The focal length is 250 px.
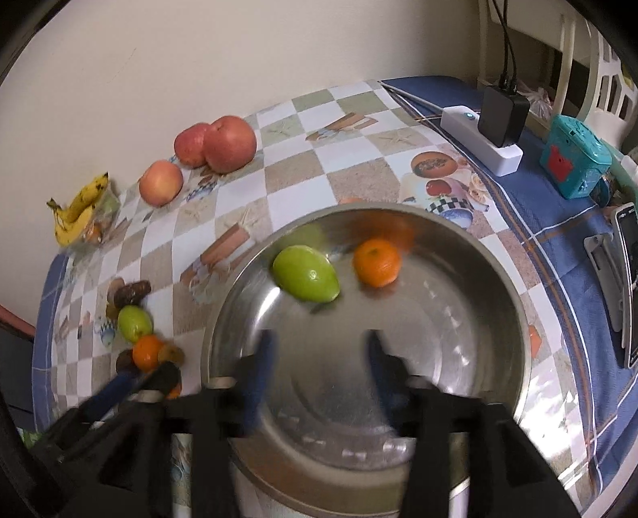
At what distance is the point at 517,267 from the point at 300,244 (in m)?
0.192

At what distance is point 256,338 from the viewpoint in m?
0.189

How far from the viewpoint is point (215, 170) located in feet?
0.991

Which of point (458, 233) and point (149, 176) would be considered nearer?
point (458, 233)

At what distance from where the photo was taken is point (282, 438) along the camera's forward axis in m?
0.147

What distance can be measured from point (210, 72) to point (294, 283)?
15.48 inches

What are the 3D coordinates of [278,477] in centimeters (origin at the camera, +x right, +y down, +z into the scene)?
(-2.7, 14.4, 11.5)

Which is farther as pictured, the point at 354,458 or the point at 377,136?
the point at 377,136

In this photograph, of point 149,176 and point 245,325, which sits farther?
point 149,176

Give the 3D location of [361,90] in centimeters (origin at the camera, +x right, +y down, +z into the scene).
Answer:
(7.0, -27.8, 33.6)

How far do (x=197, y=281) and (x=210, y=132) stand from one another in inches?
7.74

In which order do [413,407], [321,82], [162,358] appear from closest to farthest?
[413,407]
[162,358]
[321,82]

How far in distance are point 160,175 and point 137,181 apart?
0.216 meters

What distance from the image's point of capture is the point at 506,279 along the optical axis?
0.135 metres

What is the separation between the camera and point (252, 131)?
11.36 inches

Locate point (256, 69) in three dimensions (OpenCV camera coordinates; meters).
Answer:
(-0.104, -0.325, 0.322)

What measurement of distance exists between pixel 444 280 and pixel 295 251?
118 millimetres

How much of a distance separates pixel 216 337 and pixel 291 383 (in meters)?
0.067

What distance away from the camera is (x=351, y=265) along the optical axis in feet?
0.672

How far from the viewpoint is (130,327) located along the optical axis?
0.637 ft

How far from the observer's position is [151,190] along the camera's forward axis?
0.289 m

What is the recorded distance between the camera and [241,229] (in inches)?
9.65

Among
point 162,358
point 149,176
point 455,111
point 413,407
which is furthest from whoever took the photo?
point 149,176
